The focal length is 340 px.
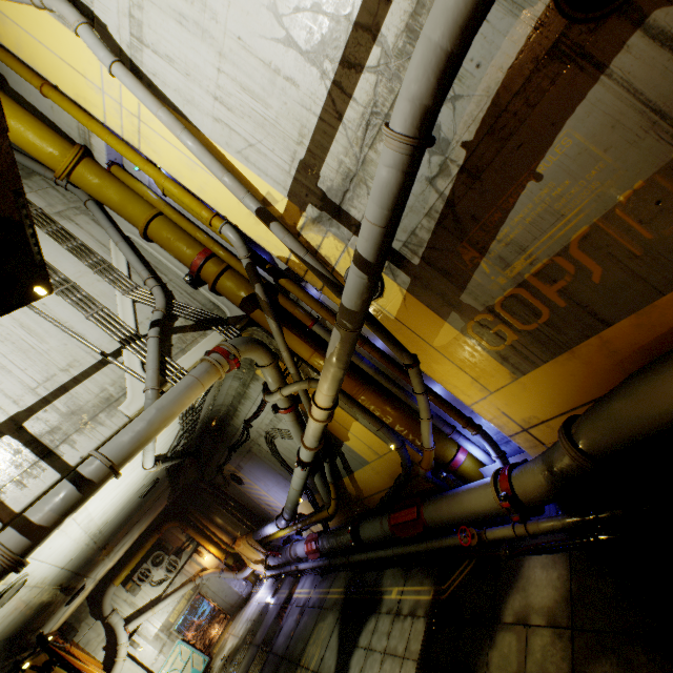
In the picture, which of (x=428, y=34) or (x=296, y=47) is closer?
(x=428, y=34)

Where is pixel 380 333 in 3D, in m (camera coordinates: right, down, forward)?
(0.86, -0.05, 6.62)

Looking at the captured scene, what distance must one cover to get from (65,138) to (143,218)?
104 inches

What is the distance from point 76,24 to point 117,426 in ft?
22.5

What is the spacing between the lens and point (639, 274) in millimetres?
4512

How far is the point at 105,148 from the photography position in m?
7.79

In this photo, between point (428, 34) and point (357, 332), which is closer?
point (428, 34)

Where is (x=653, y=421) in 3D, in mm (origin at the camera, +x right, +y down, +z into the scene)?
(4015, 1072, 4262)

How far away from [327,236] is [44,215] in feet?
22.8

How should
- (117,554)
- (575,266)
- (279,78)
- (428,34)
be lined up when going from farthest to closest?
1. (117,554)
2. (279,78)
3. (575,266)
4. (428,34)

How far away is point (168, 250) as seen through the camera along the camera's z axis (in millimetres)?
8422

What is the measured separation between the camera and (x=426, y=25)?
10.6ft

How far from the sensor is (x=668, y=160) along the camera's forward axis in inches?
149

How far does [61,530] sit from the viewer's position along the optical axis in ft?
23.0

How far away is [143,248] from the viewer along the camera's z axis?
876cm

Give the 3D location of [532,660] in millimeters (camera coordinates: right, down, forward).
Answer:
(2825, 4673, 4848)

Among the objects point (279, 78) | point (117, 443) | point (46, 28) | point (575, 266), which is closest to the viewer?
point (575, 266)

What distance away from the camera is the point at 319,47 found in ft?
15.4

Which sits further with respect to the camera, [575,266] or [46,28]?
[46,28]

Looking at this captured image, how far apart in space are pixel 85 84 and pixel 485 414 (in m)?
10.8

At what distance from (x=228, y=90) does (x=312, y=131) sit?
1674mm

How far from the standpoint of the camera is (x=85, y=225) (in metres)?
8.41

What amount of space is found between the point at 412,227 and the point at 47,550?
386 inches
